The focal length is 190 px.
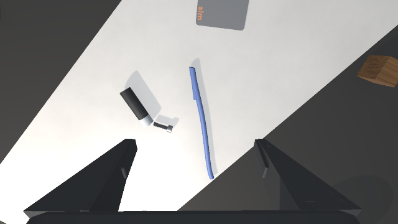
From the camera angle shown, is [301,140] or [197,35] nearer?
[197,35]

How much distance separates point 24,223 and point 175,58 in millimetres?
350

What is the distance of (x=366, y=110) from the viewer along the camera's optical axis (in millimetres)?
250

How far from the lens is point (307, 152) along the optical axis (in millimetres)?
270

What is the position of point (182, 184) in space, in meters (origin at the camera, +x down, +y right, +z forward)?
(0.107, -0.024, 0.283)

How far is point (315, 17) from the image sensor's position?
0.21m

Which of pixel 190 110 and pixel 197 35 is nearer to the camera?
pixel 197 35

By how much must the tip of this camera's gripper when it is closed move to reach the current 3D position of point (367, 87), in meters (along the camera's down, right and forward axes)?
(-0.051, 0.214, 0.117)

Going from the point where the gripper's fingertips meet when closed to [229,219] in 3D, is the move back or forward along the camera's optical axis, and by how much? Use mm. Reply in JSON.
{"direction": "back", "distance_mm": 66}

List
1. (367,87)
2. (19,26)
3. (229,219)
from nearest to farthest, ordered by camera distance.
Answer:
(229,219) < (19,26) < (367,87)

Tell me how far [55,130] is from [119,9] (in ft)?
0.57

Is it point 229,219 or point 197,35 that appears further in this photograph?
point 197,35

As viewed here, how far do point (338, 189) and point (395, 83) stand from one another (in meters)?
0.17

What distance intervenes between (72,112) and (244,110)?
0.22 meters

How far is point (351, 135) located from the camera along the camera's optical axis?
26.2 centimetres

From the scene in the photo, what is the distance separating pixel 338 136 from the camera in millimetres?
263

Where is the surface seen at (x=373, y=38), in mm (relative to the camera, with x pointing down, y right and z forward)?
(-84, 200, 219)

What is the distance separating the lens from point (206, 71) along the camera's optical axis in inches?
8.96

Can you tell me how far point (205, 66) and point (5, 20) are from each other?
0.22m

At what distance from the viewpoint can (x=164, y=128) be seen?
24.4 cm

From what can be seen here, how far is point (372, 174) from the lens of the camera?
0.29 meters

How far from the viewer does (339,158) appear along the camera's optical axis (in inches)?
10.82

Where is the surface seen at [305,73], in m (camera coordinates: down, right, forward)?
(-0.047, 0.128, 0.231)

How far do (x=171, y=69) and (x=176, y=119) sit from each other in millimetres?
63

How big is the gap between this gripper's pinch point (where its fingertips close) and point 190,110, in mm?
123

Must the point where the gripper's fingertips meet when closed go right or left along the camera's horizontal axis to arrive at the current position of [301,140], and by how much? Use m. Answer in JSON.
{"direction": "right", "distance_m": 0.143}

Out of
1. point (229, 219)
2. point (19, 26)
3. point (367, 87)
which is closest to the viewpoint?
point (229, 219)
